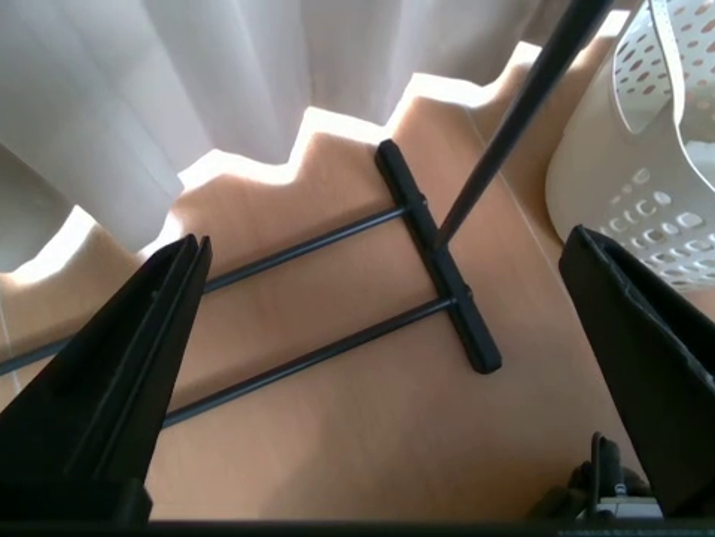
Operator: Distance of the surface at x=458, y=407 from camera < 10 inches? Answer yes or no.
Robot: No
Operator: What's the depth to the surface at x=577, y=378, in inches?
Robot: 29.0
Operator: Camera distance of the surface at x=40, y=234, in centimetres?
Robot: 69.7
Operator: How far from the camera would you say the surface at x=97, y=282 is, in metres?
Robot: 0.739
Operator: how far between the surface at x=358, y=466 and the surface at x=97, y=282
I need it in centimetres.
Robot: 47.8
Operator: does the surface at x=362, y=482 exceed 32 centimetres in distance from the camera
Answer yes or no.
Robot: Yes
